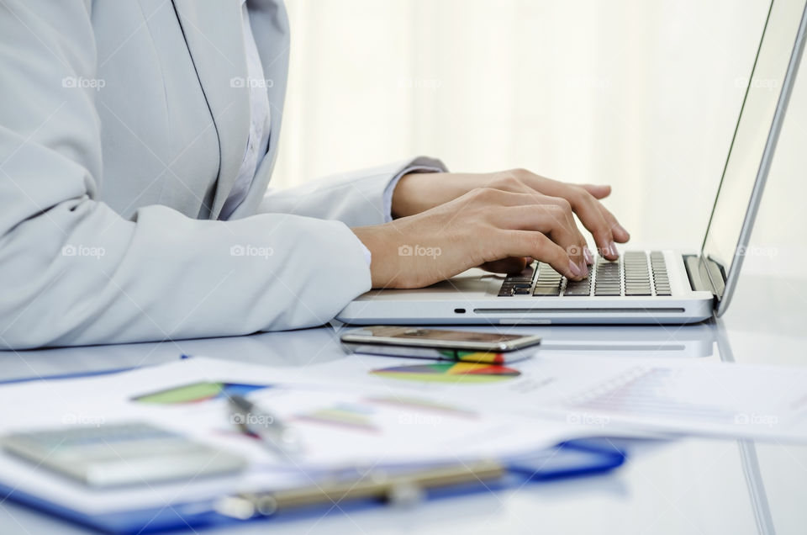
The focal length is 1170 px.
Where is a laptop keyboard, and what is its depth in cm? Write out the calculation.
Pixel: (598, 279)
Edge pixels: (502, 286), (667, 272)
Apparent span = sqrt((667 - 502)**2 + (286 - 272)**2) = 166 px
Actual span ~ 11.8 cm
Distance = focal length * actual span / apparent span = 1170 * 11.8 / 166 = 83.2 cm
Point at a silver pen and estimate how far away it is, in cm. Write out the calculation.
Pixel: (264, 426)
Edge pixels: (227, 398), (300, 451)
Apparent span = sqrt((300 - 227)**2 + (451 - 398)**2) = 90 px
Actual span ~ 3.7 cm
Distance = focal length * actual span / apparent span = 1170 * 3.7 / 90 = 48.1 cm
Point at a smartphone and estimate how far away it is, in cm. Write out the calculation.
Pixel: (439, 344)
Edge pixels: (341, 339), (540, 342)
Apparent span = sqrt((540 - 341)**2 + (342 - 339)**2) = 199 px
Actual span ~ 10.5 cm
Distance = focal length * actual span / apparent span = 1170 * 10.5 / 199 = 61.7 cm
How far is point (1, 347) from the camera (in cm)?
68.4
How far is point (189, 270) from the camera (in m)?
0.707
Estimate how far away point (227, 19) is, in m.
0.921
